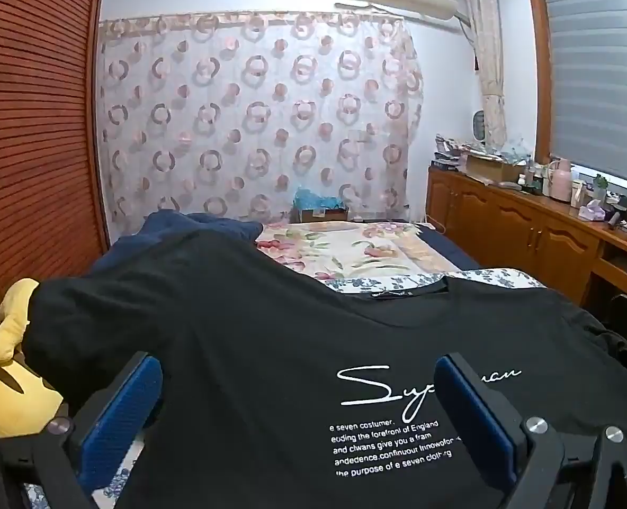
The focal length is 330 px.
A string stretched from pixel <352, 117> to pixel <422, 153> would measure 2 ft.
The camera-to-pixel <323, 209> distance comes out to 7 ft.
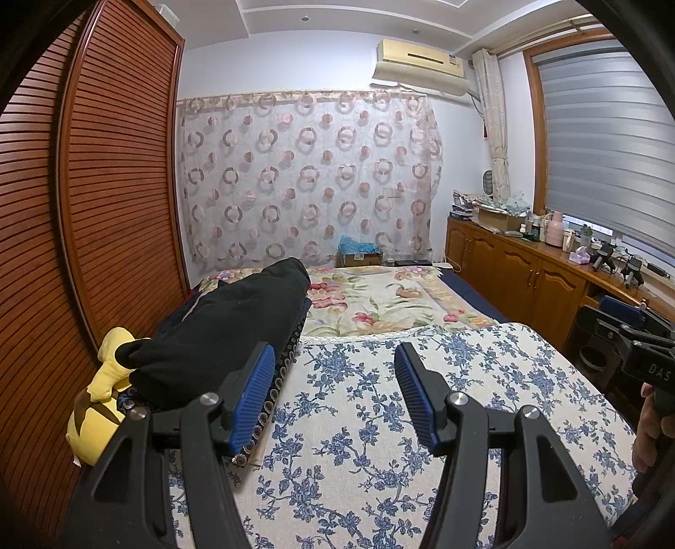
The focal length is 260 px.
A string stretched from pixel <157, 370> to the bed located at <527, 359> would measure 2 ft.
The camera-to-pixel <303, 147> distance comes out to 6 ft.
